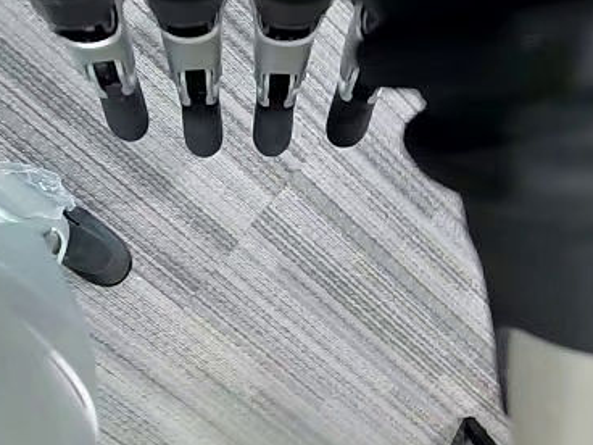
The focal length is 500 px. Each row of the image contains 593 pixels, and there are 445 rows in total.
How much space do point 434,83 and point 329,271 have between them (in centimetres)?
58.0

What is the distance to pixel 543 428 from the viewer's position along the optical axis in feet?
0.240

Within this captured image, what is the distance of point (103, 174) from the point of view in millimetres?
544

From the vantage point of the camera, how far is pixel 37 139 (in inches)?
20.41

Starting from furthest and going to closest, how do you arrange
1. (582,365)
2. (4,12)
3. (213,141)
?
1. (4,12)
2. (213,141)
3. (582,365)

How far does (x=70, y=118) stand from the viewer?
0.527 metres

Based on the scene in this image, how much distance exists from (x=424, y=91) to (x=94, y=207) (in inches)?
21.21

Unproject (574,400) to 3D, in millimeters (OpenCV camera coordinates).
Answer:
(33, 22, 68)

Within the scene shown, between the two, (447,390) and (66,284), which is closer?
(66,284)

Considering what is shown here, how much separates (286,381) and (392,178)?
11.19 inches

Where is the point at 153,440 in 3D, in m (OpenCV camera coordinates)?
(-0.170, 0.260, 0.585)

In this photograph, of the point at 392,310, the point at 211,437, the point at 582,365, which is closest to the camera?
the point at 582,365

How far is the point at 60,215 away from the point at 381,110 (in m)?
0.444

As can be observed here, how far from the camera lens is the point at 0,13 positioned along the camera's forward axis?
49.5cm

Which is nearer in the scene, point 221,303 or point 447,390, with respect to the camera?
point 221,303

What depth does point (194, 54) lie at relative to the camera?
0.465 feet

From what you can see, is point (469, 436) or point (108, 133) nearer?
point (108, 133)

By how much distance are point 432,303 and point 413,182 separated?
0.519 ft

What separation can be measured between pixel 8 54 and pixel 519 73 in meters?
0.580

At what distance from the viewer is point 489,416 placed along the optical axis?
725 mm

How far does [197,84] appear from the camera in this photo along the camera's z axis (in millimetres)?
160

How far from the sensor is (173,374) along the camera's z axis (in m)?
0.586

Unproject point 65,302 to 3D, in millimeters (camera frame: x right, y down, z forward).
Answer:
(-84, 29, 174)
